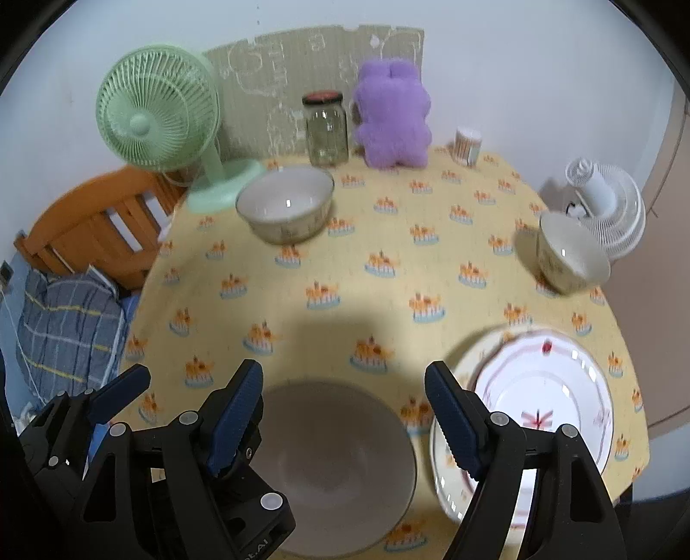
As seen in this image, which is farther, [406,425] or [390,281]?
[390,281]

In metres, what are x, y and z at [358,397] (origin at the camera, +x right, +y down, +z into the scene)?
(0.009, 0.062, 0.154)

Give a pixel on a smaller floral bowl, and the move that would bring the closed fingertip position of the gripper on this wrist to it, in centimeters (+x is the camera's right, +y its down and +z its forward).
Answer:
(569, 254), offset (32.6, -9.6, 14.7)

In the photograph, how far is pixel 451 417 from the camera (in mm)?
84

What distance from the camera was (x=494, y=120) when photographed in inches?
17.51

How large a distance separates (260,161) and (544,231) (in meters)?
0.531

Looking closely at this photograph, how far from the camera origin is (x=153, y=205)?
0.538 m

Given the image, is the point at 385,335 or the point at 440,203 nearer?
the point at 385,335

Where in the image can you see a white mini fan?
(604, 206)

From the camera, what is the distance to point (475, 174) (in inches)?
17.14

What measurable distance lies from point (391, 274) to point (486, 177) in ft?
1.078

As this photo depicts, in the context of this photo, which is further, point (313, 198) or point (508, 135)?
point (508, 135)

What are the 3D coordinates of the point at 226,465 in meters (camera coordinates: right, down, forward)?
(-0.038, 0.055, 0.068)

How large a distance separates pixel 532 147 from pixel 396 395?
71.1 centimetres

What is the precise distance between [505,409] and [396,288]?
0.175m

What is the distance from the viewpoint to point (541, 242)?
0.830ft

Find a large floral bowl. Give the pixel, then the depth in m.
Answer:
[287, 204], 0.351 m

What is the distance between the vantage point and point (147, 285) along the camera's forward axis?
1.060 feet

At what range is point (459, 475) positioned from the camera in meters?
0.148

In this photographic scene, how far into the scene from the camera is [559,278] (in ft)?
0.784

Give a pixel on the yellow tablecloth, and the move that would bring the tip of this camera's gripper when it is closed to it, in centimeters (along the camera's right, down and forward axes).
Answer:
(388, 301), offset (4.9, -2.9, 15.9)

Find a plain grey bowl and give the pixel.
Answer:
(341, 465)
